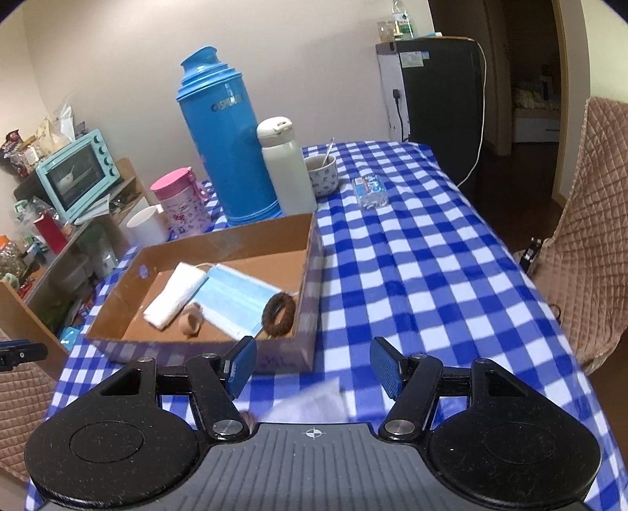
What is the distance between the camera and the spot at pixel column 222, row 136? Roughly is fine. 0.45m.
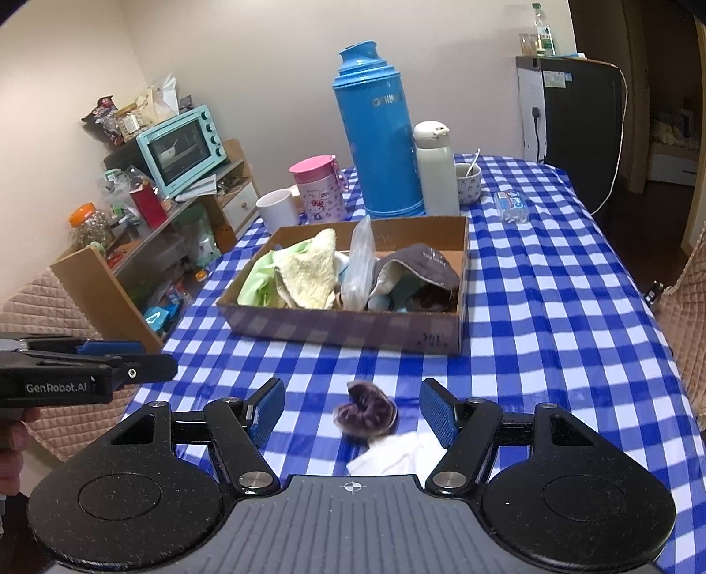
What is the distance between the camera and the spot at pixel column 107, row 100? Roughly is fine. 0.93m.
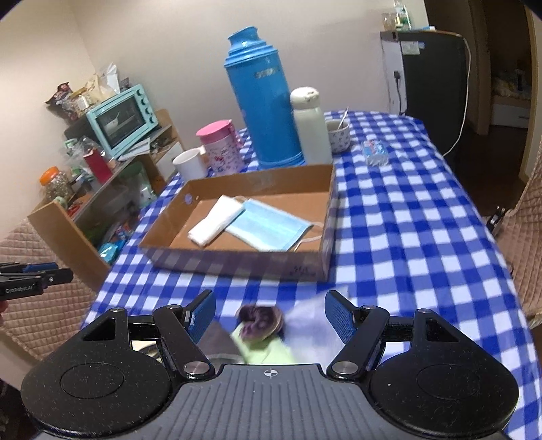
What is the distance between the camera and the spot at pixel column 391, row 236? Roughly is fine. 0.37m.
